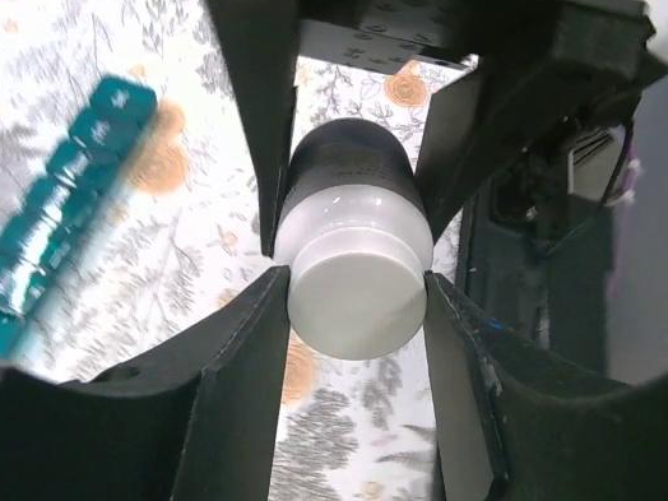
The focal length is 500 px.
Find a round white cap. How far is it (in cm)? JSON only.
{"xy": [356, 300], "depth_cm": 13.6}
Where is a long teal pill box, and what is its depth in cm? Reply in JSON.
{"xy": [10, 281], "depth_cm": 28.7}
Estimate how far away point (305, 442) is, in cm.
31.1
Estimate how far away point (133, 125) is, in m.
0.345
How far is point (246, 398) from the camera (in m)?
0.093
